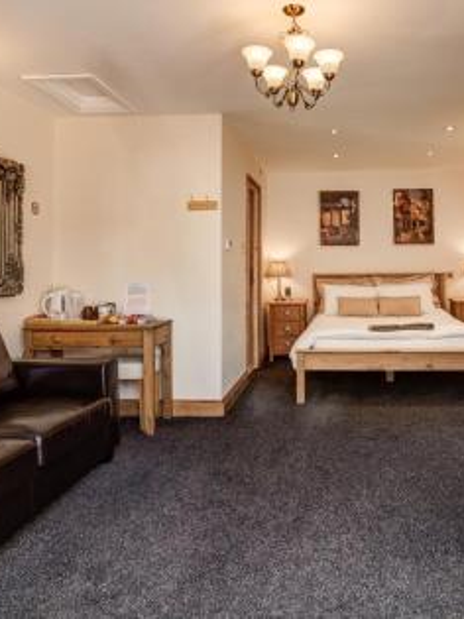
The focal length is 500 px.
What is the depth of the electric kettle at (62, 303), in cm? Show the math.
Edges: (40, 303), (84, 303)
True size: about 33.1 cm
Apparent size = 84 - 40 = 44 px
Distance from the camera = focal length * true size / apparent size = 500 * 33.1 / 44 = 376.1 cm
